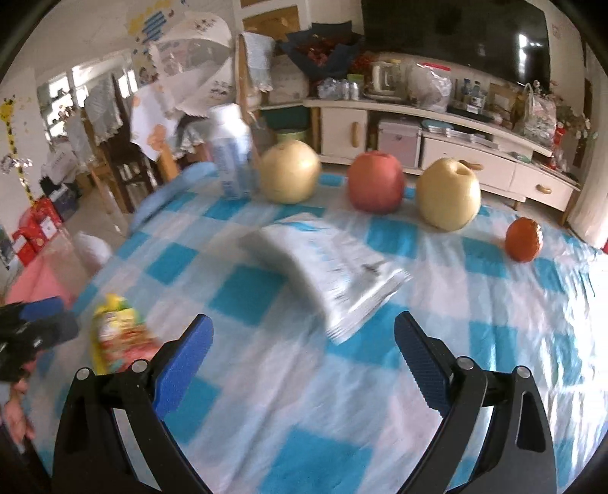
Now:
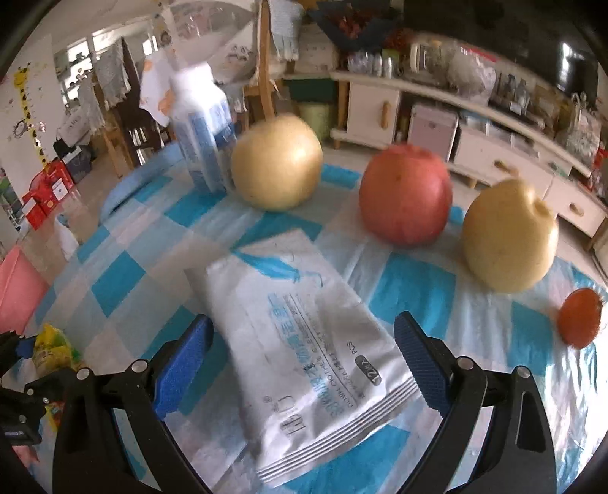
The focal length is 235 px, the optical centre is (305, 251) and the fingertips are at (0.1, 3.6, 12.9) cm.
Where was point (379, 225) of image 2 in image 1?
[362, 203]
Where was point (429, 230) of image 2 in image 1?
[394, 202]
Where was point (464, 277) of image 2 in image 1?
[423, 227]
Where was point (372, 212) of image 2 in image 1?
[356, 195]
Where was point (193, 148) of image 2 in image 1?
[227, 165]
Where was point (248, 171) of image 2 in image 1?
[274, 177]
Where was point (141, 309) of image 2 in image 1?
[203, 273]
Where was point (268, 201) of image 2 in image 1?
[288, 197]
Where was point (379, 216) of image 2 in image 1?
[361, 197]
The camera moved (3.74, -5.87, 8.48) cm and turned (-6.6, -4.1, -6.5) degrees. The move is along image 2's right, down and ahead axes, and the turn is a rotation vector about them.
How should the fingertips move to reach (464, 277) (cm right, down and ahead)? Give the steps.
Same point in image 1: (423, 227)
Lens distortion: too large to triangulate
Depth by eye ≈ 14.3 cm
Right of the camera ≈ 11.7 cm
Down from the camera ≈ 1.9 cm
Offset = (right, down, depth) − fingertips = (11.7, 1.9, 14.3) − (0.1, 3.6, 12.9) = (11.6, -1.7, 1.4) cm
Between the fingers? no
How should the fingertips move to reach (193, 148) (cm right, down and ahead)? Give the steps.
Same point in image 1: (227, 165)
Lens distortion: too large to triangulate
Depth by eye ≈ 18.5 cm
Right of the camera ≈ -10.5 cm
Down from the camera ≈ -9.7 cm
Offset = (right, down, depth) − fingertips = (-10.5, -9.7, 18.5) − (0.1, 3.6, 12.9) = (-10.6, -13.3, 5.6) cm
Between the fingers? no
